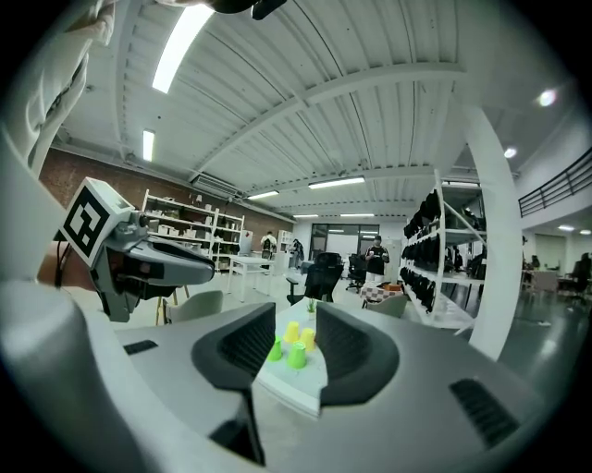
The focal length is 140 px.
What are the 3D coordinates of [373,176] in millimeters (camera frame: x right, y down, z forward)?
(1531, -1149, 2441)

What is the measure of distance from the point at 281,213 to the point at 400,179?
3.986m

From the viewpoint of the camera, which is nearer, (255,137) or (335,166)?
(255,137)

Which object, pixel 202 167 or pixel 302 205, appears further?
pixel 302 205

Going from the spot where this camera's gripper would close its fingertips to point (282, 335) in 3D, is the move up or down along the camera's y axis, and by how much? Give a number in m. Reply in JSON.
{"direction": "down", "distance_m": 0.411}

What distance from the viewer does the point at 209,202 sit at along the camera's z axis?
395.6 centimetres

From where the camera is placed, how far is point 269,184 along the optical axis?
388.5 centimetres

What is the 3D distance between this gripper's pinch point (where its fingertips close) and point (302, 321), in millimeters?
740

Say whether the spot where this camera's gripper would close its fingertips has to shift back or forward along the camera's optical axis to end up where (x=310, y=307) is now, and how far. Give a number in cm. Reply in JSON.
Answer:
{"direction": "forward", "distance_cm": 64.4}

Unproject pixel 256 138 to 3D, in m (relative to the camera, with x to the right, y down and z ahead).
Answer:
(-0.670, -1.647, 2.044)

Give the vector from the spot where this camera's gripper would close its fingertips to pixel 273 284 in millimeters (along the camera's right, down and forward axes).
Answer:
(-635, 1345, 3667)

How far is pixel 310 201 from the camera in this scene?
16.378ft

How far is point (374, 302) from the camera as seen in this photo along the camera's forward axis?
6.167ft

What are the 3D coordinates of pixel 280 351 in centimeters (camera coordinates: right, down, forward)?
(-5.6, 42.5, 41.6)

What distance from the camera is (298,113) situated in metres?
1.512

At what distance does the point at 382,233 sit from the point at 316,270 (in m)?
4.412

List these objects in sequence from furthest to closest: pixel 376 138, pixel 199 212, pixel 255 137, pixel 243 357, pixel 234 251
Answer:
pixel 234 251
pixel 199 212
pixel 255 137
pixel 376 138
pixel 243 357

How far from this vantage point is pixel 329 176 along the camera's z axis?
9.909 ft

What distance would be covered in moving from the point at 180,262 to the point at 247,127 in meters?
2.298

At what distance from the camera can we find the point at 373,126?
1.499 m

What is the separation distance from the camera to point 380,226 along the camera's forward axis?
15.726 ft

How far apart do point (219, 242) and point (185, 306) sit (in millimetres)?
3618

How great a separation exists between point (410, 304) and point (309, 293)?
2384mm

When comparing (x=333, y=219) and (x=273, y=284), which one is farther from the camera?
(x=333, y=219)

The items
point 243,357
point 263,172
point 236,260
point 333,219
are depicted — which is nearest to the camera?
point 243,357

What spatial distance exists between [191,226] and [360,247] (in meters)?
5.465

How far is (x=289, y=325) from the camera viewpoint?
1.747ft
